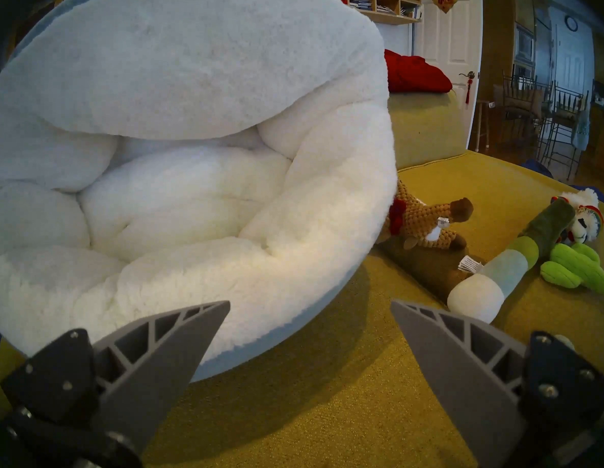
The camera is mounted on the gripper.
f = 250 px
- range to point (205, 167): 33.6 cm.
- farther from viewpoint point (355, 77) vs point (471, 72): Point (471, 72).
- measured depth of point (368, 202): 22.2 cm.
- depth to point (253, 313): 16.4 cm.
- distance from point (471, 72) to point (355, 77): 248.6 cm.
